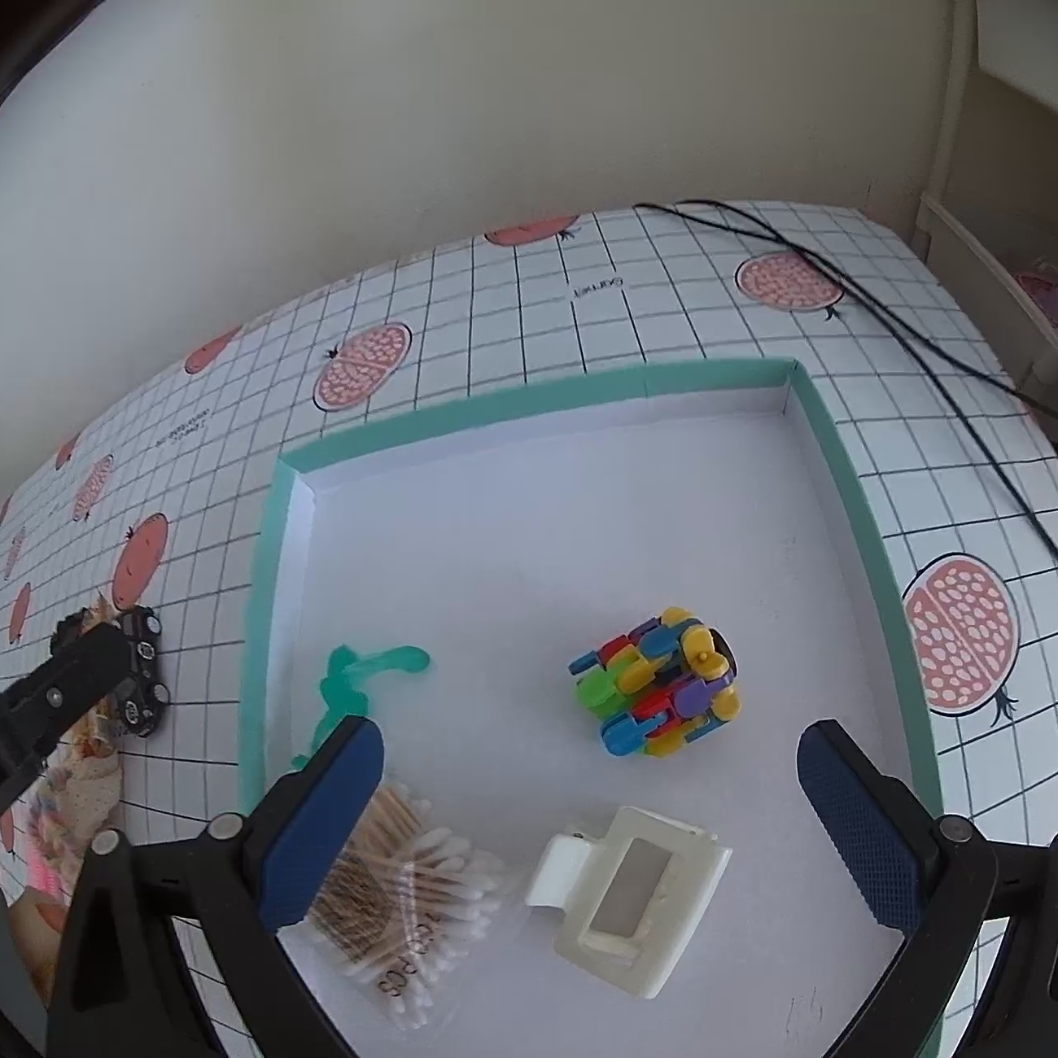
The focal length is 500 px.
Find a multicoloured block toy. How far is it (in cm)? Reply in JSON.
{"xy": [663, 684], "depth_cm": 13.4}
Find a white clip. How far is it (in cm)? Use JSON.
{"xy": [631, 888], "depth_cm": 11.8}
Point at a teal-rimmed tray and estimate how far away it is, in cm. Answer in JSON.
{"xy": [529, 404], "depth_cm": 19.4}
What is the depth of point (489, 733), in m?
0.17
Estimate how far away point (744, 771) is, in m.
0.15
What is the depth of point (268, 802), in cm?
6.8
